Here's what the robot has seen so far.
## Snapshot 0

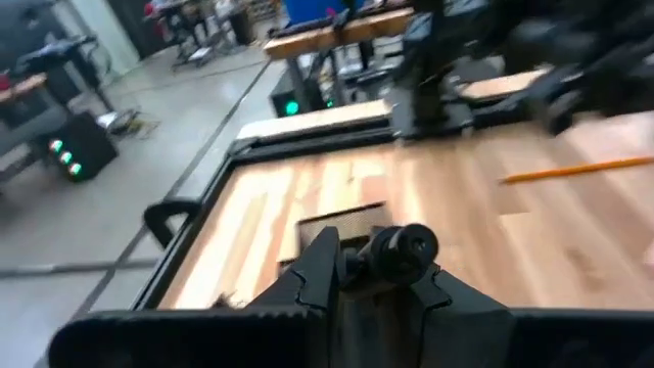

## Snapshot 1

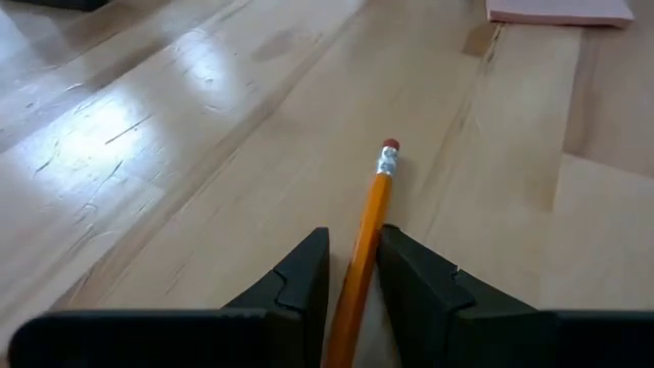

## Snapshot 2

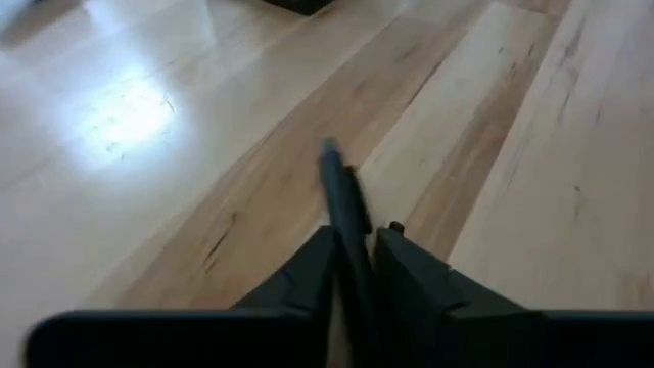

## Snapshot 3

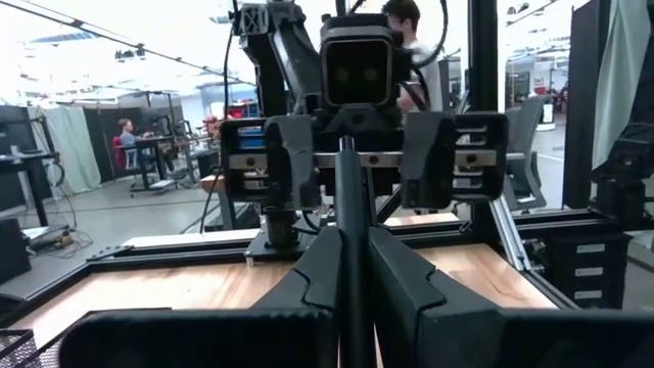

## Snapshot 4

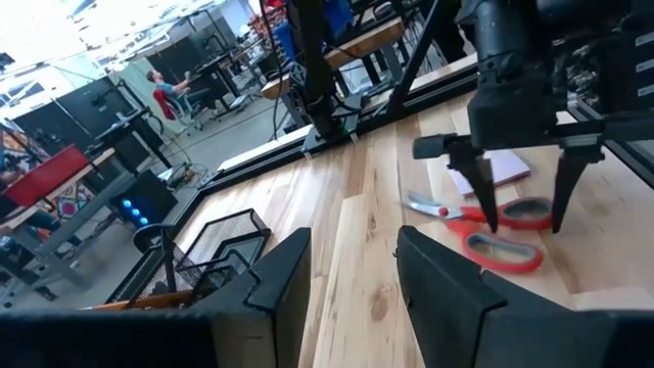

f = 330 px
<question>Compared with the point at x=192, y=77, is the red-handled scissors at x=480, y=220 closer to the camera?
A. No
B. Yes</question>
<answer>B.</answer>
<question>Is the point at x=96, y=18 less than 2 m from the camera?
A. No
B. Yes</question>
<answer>A.</answer>
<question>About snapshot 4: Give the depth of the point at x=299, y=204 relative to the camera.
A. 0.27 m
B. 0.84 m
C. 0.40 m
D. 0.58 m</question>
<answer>D.</answer>
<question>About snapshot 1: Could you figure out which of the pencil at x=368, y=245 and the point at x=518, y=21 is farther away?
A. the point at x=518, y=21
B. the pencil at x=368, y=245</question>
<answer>A.</answer>
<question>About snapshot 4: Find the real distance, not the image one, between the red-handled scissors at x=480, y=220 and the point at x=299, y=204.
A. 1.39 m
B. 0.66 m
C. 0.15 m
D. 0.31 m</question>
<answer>D.</answer>
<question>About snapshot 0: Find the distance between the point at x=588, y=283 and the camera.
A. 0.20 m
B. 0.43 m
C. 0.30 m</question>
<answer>C.</answer>
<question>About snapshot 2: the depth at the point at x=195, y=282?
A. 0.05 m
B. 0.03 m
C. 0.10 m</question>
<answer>C.</answer>
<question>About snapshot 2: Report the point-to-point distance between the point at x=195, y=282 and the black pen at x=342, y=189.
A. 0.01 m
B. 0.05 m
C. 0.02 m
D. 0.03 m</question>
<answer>B.</answer>
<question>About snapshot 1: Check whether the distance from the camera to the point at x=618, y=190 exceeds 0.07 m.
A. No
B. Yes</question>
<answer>B.</answer>
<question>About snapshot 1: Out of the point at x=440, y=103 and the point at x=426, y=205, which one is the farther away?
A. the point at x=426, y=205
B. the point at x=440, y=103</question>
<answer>B.</answer>
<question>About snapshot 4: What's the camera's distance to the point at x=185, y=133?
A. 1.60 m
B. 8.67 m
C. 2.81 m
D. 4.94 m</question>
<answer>D.</answer>
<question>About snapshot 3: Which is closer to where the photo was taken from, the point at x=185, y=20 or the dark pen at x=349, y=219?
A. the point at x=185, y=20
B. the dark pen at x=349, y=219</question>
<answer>B.</answer>
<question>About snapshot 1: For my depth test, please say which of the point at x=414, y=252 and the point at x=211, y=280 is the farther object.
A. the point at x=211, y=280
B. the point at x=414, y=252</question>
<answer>A.</answer>
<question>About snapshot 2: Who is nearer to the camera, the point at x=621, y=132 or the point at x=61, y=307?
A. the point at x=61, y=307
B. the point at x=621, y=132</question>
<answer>A.</answer>
